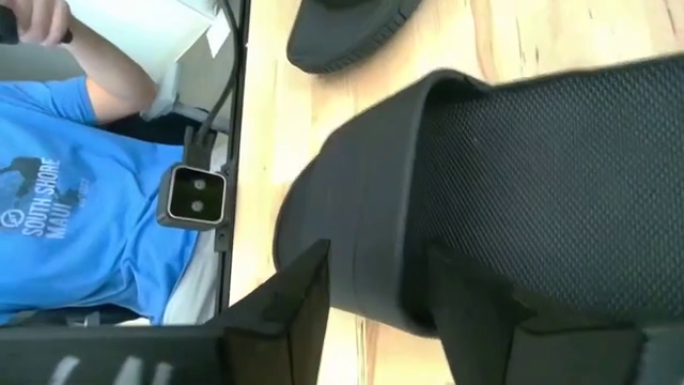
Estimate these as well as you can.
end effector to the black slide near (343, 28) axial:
13 centimeters
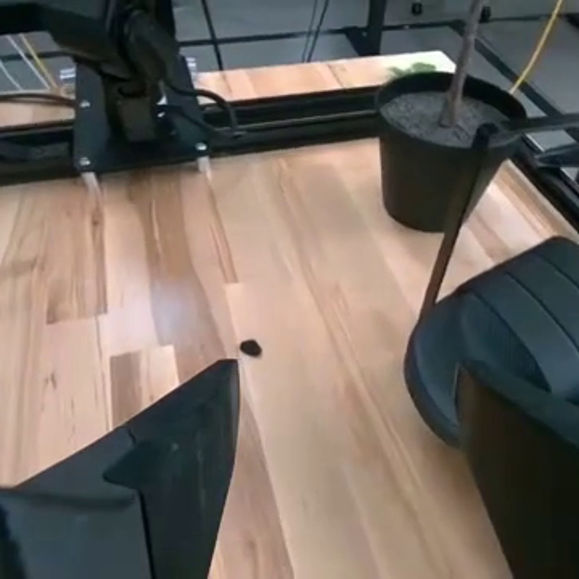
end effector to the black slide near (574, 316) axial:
14 centimeters
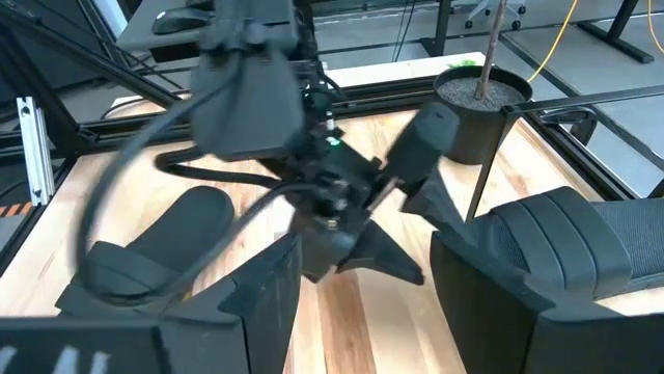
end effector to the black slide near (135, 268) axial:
16 centimeters
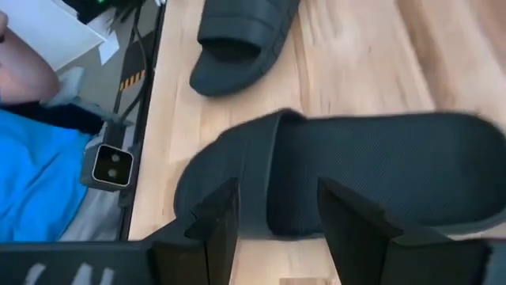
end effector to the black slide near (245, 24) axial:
17 centimeters
